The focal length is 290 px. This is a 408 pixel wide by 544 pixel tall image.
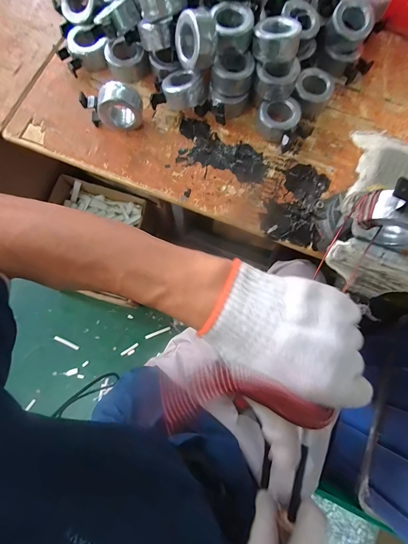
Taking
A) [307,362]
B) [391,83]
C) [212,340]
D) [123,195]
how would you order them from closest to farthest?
[307,362]
[212,340]
[391,83]
[123,195]

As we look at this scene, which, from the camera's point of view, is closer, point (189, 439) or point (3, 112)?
point (189, 439)

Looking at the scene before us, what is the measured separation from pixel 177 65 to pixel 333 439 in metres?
1.27

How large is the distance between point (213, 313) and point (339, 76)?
1.893ft

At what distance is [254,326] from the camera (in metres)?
0.21

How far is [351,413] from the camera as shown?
1.06m

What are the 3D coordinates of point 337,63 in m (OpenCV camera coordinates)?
(0.248, -0.388, 0.542)

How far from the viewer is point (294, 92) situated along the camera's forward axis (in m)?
0.51

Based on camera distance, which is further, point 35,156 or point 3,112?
point 35,156

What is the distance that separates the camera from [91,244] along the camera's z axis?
22.4cm

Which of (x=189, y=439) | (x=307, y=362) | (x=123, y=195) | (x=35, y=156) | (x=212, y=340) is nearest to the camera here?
(x=307, y=362)

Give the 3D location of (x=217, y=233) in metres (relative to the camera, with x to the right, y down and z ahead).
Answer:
(0.064, -0.177, 1.349)

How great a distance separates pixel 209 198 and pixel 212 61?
20.6 centimetres

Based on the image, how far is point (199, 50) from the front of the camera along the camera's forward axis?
438 millimetres

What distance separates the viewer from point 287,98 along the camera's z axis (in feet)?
1.59

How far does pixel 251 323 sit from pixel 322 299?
59 millimetres

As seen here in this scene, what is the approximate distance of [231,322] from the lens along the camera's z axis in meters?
0.21

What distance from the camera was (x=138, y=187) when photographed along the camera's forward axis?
49.8 centimetres

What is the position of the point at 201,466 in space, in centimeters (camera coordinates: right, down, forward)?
(-0.4, 29.2, 43.9)

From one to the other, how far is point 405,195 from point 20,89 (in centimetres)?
64.3

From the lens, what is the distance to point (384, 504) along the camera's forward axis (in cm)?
77.9

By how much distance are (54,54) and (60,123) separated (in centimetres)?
15.0
